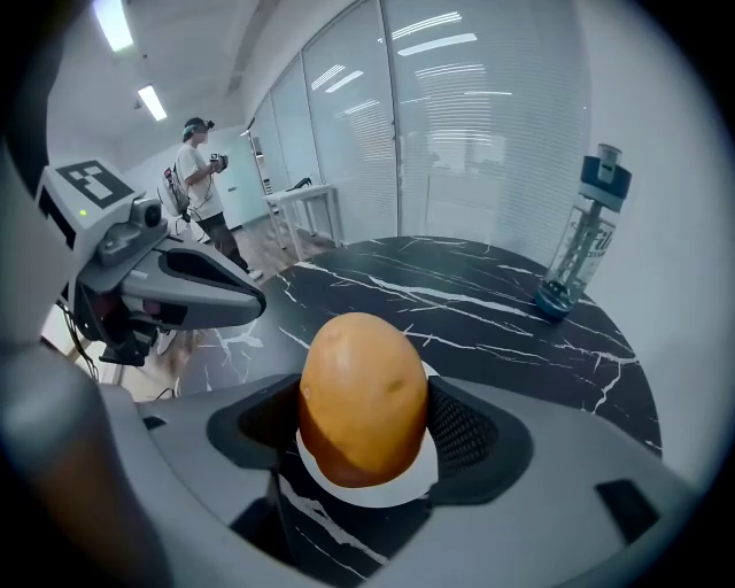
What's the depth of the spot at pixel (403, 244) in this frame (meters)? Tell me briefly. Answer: The spot at pixel (403, 244) is at a depth of 0.434m.
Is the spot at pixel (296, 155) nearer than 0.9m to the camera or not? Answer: no
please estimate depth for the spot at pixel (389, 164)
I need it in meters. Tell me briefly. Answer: From where the picture was taken, the spot at pixel (389, 164) is about 1.139m away.
